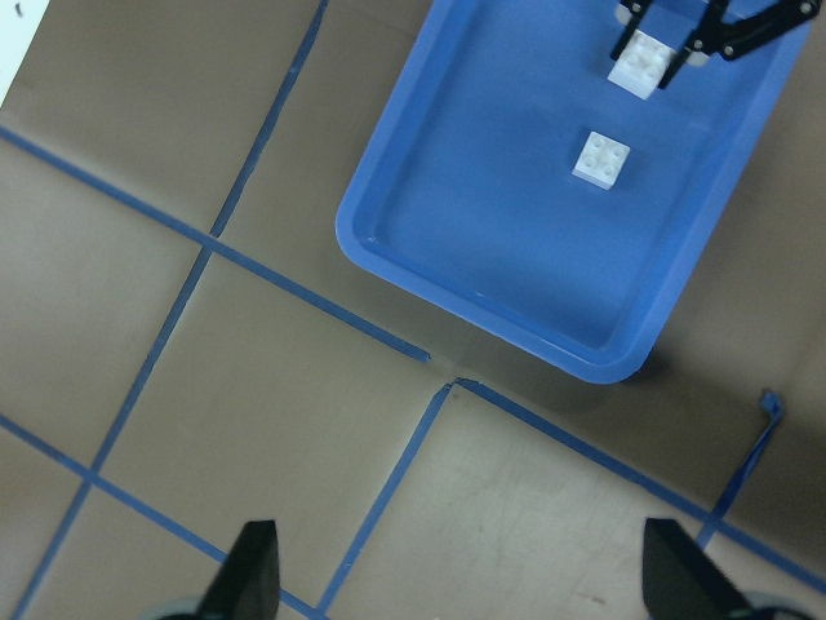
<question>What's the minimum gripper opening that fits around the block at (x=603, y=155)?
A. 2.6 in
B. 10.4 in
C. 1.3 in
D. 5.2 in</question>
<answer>C</answer>
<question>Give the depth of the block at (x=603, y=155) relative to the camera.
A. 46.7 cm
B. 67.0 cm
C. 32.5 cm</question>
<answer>A</answer>
